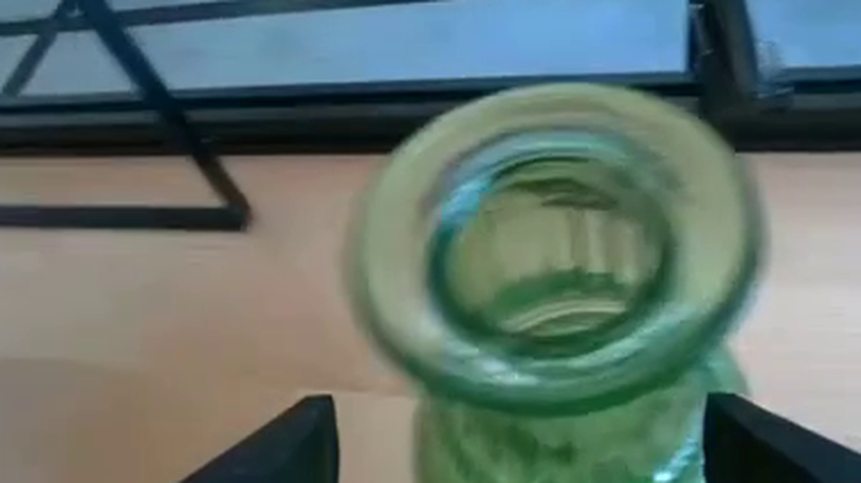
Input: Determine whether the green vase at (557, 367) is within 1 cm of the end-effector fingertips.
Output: no
